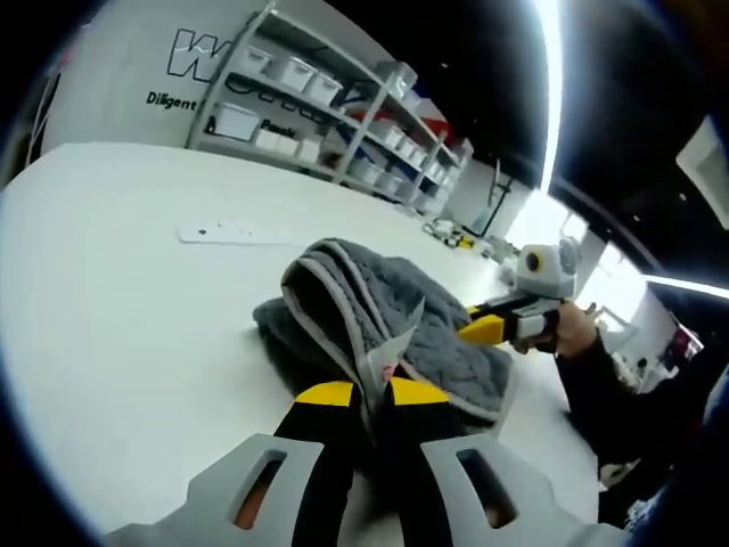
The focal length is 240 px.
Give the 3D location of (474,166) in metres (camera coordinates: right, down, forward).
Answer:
(2.728, -2.734, 5.372)

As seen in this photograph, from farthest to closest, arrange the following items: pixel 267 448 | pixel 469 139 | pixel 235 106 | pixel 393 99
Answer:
1. pixel 469 139
2. pixel 393 99
3. pixel 235 106
4. pixel 267 448

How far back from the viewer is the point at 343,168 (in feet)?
7.798

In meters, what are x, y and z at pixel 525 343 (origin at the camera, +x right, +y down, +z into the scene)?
(0.211, 0.094, 0.265)

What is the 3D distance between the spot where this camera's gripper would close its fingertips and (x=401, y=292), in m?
0.064

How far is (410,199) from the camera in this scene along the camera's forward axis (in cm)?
368.0

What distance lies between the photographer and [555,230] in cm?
433.9

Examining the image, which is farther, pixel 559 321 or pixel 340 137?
pixel 340 137

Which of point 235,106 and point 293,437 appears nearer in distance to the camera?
point 293,437

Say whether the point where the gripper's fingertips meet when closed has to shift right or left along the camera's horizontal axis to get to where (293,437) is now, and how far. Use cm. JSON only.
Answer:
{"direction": "left", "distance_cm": 2.1}

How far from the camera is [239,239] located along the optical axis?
261 millimetres

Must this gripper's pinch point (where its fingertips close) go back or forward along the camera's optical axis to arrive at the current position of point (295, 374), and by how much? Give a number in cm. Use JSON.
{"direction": "forward", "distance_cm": 2.4}

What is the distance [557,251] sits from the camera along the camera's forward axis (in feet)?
0.731

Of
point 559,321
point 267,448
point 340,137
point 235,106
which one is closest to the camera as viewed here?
point 267,448

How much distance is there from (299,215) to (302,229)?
0.072m

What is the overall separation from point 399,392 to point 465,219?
20.128 ft

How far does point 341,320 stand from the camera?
0.118 metres

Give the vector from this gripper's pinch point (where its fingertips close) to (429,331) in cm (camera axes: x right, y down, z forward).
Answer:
(4.8, -0.8, 4.7)

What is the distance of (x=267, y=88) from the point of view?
1.670 meters

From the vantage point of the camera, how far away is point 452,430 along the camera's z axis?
2.43 inches

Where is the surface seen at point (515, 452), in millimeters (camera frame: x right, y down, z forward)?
(139, 169, 148)

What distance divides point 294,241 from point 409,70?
9.579 ft

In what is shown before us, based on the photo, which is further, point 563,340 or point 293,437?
point 563,340

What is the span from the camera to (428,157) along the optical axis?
3344mm

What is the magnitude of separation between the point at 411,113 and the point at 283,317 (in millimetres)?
3127

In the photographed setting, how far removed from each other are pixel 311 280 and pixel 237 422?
9.0 cm

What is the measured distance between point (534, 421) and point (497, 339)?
0.460 feet
